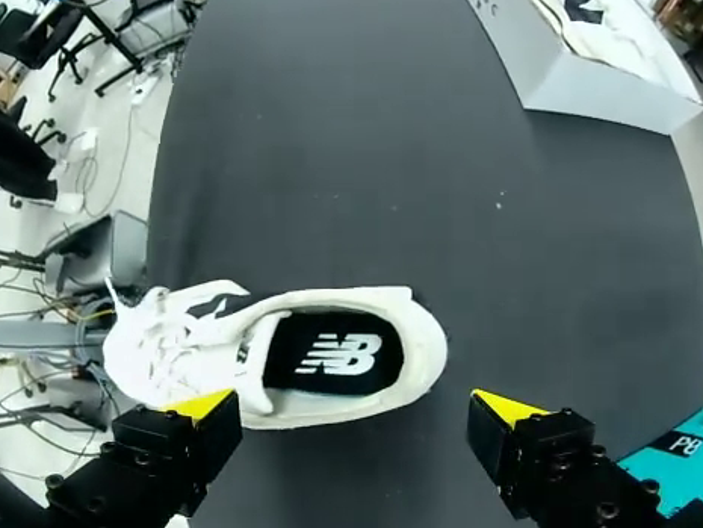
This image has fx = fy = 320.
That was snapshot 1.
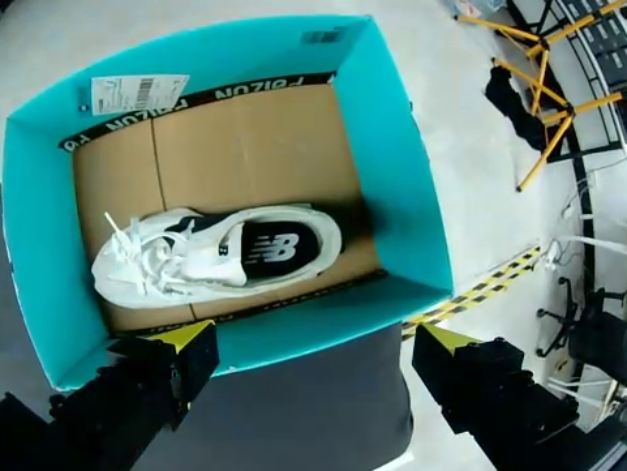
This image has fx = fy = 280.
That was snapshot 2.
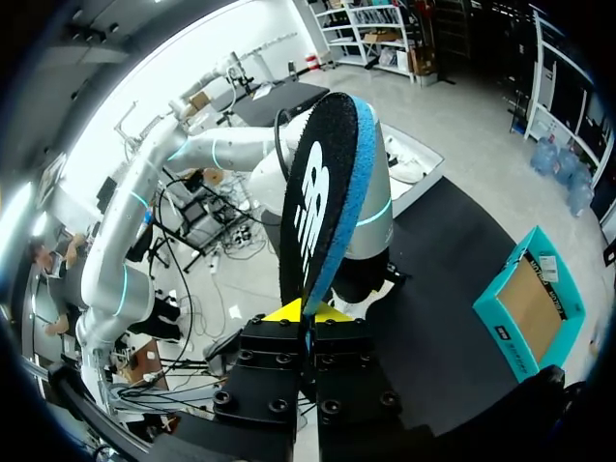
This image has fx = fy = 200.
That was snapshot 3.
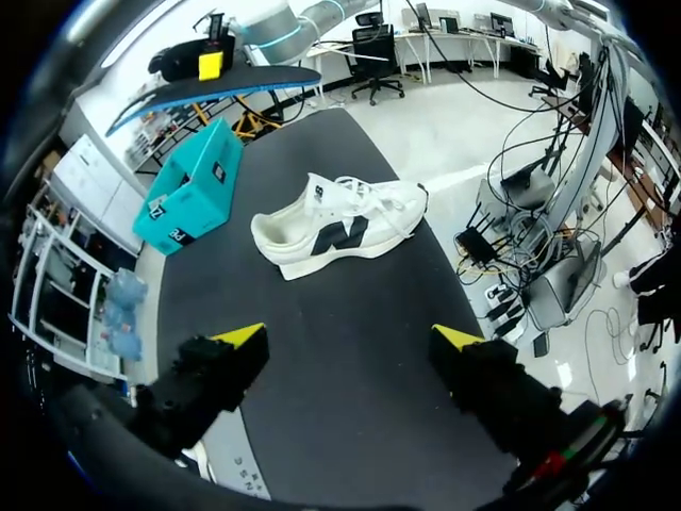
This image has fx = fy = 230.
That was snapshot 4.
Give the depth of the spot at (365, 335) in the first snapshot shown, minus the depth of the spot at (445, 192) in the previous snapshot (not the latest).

-16 inches

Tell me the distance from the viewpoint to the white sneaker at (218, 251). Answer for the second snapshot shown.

approximately 9 inches

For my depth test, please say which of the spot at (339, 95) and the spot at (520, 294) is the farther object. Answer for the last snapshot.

the spot at (339, 95)

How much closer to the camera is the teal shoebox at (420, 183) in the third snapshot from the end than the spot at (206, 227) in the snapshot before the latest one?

64 inches

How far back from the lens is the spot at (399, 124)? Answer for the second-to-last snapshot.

approximately 78 inches

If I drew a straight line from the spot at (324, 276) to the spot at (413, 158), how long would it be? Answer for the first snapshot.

approximately 5 inches

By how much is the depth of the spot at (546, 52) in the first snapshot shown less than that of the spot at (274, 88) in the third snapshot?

64 inches

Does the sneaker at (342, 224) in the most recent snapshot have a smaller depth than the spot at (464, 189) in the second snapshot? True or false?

true

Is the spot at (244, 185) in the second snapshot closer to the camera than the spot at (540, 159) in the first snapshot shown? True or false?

false

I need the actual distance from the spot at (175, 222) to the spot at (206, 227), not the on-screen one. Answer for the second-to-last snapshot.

approximately 18 inches

